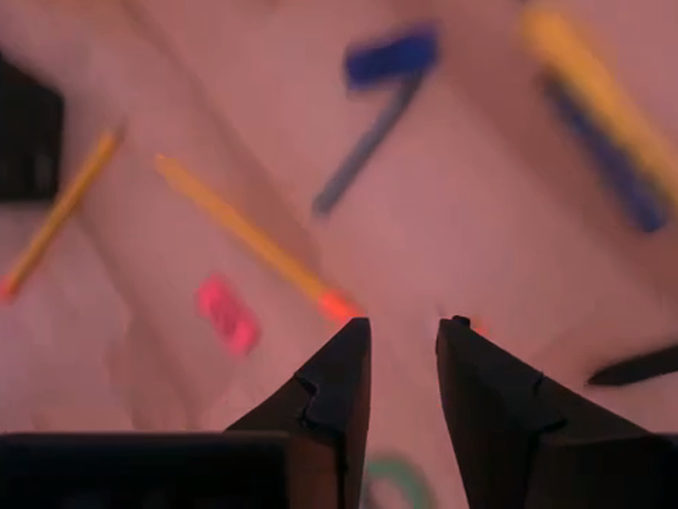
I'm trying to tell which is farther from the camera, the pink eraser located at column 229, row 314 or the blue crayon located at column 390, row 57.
The pink eraser.
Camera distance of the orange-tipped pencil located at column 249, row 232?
27.3 cm.
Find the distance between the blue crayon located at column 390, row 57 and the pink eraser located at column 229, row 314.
17.1 cm.
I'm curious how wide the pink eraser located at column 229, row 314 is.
2.5 cm.
